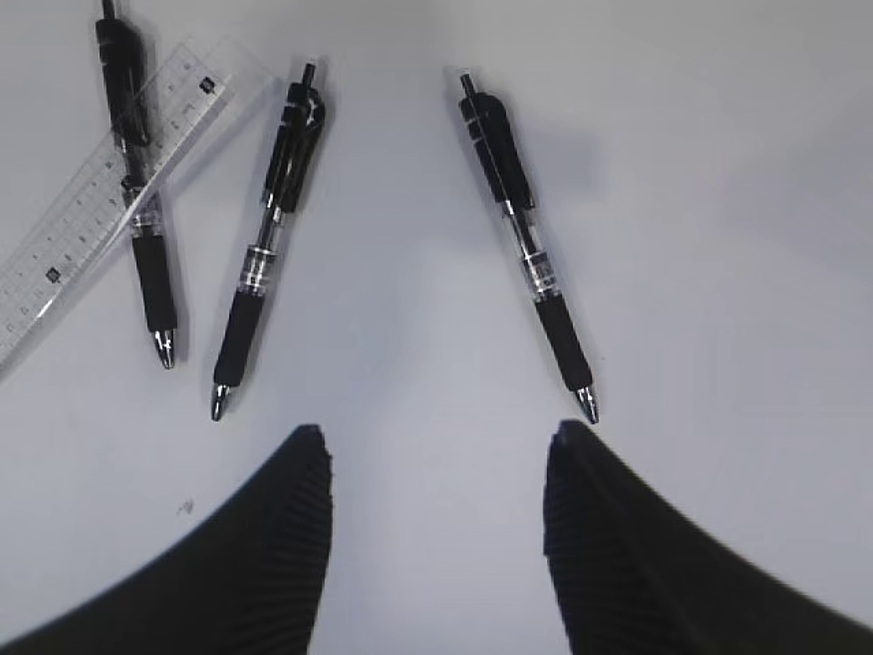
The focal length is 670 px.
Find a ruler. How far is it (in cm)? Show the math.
Position in the image: (186, 94)
Edges: (66, 187), (122, 233)
Size in pixels = √((122 − 66)² + (233 − 187)²) = 72 px
Physical size ≈ 3.0 cm
Depth = focal length × physical size ÷ size in pixels = 670 × 3.0 ÷ 72 = 27.9 cm
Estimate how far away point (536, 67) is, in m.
0.266
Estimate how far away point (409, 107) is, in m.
0.269
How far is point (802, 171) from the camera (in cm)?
26.6
